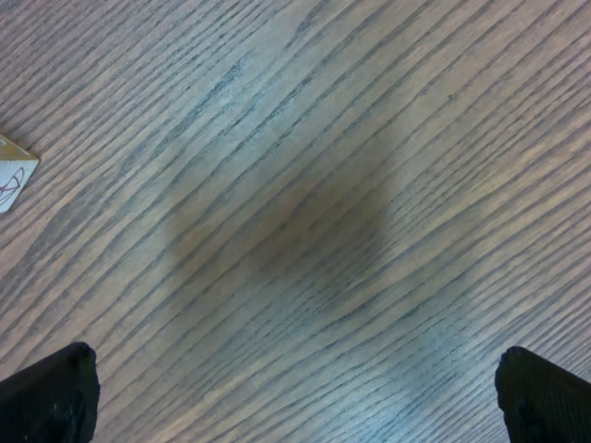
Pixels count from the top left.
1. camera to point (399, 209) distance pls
From the lens, point (399, 209) is about 19.9 cm away.
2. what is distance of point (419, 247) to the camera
Measured from the camera, point (419, 247) is 20.3 cm away.
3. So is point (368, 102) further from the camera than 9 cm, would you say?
Yep
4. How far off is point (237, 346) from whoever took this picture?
The camera is separated from point (237, 346) by 20.9 cm.
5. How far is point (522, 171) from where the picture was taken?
From the look of it, point (522, 171) is 19.8 cm from the camera.
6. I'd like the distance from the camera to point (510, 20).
The estimated depth of point (510, 20) from the camera is 18.6 cm.
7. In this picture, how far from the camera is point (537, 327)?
From the lens, point (537, 327) is about 21.1 cm away.
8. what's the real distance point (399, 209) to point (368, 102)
A string stretched from point (399, 209) to point (368, 102) would measure 5.5 cm.
